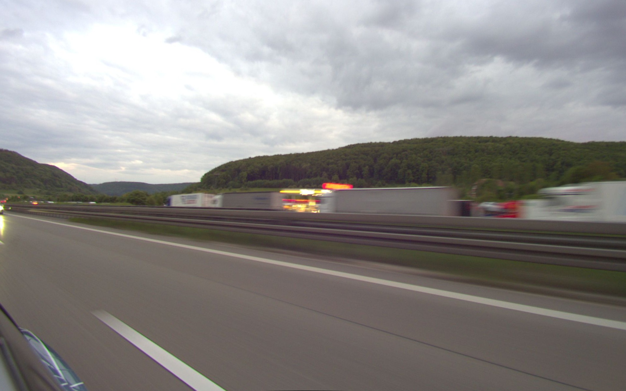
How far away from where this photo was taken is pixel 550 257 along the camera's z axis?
5306mm

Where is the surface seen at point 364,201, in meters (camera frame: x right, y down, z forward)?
(6.40, 0.81, 37.22)

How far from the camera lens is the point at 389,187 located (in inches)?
1384

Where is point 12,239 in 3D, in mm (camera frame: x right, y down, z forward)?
(-11430, 1720, 12587)

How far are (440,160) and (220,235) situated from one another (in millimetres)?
22493

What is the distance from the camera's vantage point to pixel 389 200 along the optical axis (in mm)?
34996

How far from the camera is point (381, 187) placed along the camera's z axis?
35.8 m

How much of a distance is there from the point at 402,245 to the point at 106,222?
20.2m

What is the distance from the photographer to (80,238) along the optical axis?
12.9 m

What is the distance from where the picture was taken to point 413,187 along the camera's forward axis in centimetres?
3324

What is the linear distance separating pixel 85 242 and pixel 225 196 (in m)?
45.2

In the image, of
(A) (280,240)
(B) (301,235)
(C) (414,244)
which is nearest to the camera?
(C) (414,244)

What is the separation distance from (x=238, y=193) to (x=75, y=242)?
1669 inches

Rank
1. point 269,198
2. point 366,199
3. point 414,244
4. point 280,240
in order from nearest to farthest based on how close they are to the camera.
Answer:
point 414,244
point 280,240
point 366,199
point 269,198

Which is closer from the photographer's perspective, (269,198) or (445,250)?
(445,250)

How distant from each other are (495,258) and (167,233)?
12483 millimetres

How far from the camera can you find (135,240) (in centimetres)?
1199

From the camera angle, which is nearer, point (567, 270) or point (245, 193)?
point (567, 270)

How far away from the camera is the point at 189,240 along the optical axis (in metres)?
12.0

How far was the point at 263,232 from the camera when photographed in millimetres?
10121

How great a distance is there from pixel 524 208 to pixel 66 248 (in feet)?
147

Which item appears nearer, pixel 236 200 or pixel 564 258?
pixel 564 258

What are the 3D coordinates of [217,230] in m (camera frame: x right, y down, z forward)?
(-4.05, 1.57, 14.47)
